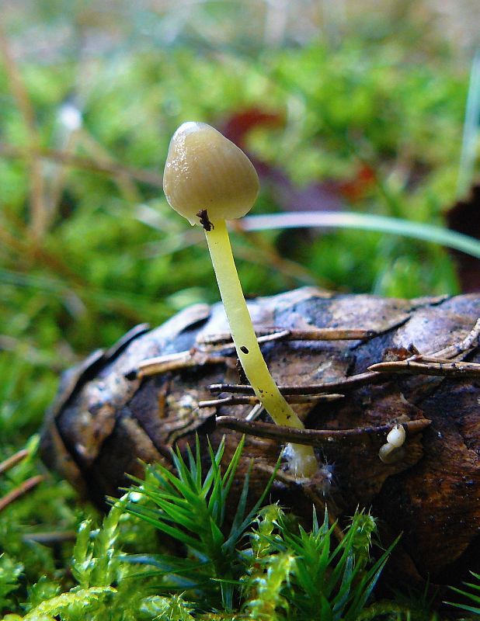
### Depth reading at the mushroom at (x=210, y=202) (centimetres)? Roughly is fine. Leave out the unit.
9

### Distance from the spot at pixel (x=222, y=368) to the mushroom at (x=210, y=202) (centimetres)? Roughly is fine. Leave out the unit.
2

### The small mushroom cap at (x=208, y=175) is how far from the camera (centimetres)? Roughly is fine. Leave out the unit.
8

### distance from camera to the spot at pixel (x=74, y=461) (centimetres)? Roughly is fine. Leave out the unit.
10

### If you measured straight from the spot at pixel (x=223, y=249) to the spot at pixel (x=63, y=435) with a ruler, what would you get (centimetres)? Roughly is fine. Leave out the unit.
3

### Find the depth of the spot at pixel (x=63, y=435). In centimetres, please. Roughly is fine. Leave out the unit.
10

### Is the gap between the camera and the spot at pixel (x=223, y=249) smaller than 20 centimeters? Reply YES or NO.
YES

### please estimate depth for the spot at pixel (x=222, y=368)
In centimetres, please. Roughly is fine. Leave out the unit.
10

